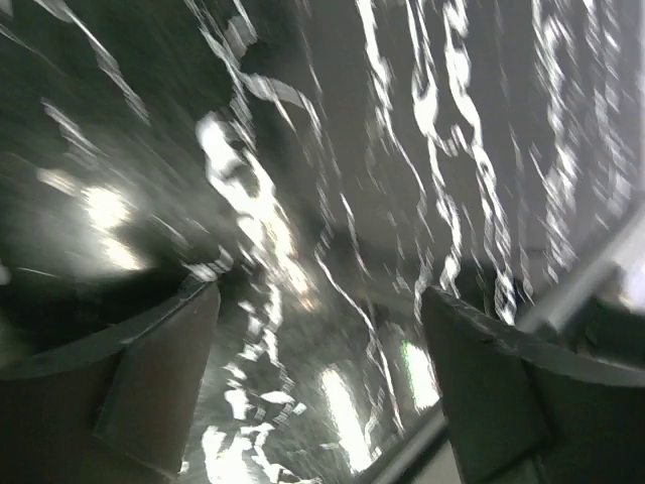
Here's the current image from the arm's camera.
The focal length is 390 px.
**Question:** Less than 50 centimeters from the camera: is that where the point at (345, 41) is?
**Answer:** yep

